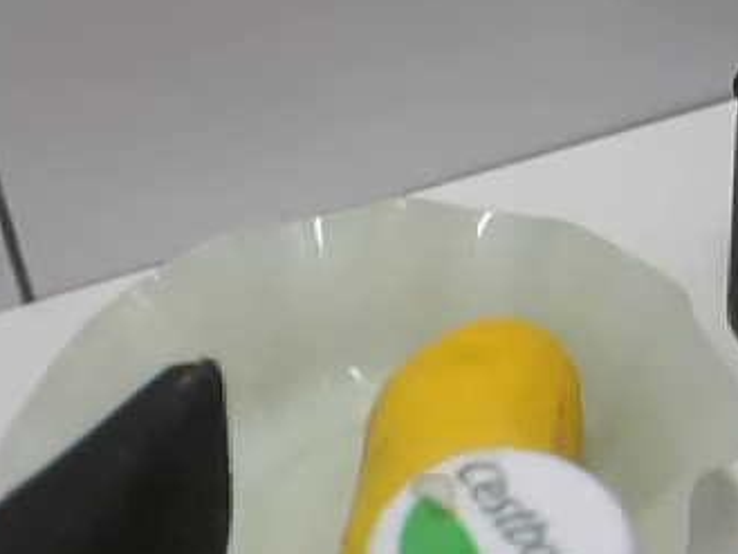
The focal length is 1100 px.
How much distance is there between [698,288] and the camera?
44.0 cm

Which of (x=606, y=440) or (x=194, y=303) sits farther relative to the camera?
(x=194, y=303)

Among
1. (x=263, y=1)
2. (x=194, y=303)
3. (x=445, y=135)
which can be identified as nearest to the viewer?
(x=194, y=303)

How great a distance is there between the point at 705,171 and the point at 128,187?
26.5cm

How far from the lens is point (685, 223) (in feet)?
1.57

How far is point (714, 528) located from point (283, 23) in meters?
0.26

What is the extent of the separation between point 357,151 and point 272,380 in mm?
145

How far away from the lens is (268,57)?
1.540 ft

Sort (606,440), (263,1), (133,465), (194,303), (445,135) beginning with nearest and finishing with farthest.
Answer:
(133,465) < (606,440) < (194,303) < (263,1) < (445,135)

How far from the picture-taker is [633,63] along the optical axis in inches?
21.45

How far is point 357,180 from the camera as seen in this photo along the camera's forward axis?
20.43 inches

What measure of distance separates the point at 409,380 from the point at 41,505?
0.806 feet

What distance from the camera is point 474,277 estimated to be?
15.99 inches

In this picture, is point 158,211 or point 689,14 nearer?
point 158,211

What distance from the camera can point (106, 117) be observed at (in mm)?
458

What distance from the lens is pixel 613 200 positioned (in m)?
0.50

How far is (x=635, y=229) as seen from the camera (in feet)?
1.58

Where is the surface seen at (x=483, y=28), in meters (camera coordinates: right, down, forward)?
(0.053, -0.115, 0.501)

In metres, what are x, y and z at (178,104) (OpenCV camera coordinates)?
(-0.079, -0.072, 0.467)

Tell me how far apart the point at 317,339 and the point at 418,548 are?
11.13 inches

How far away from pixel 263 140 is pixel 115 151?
63mm

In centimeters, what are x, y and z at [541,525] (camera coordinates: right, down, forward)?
(2.0, 2.8, 12.9)

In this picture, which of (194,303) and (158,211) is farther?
(158,211)
